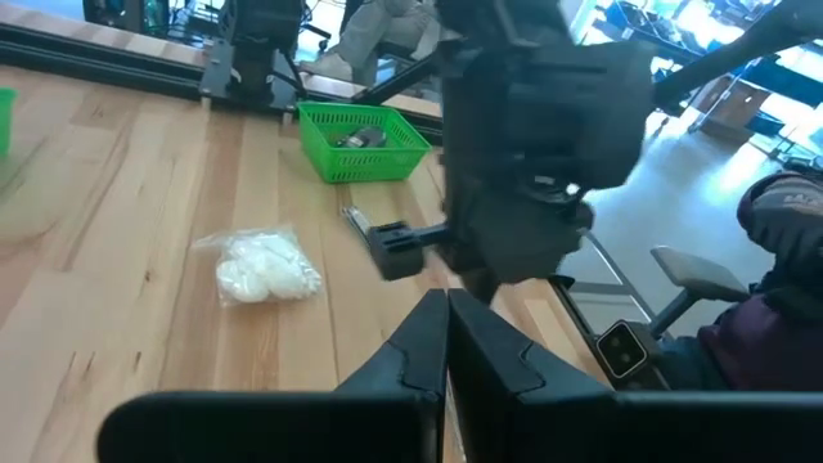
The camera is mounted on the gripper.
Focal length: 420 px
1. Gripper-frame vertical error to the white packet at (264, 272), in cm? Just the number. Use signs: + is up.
-9.0
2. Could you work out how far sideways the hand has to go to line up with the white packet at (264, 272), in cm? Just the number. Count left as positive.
13.4
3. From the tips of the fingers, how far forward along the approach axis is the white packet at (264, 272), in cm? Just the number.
21.4
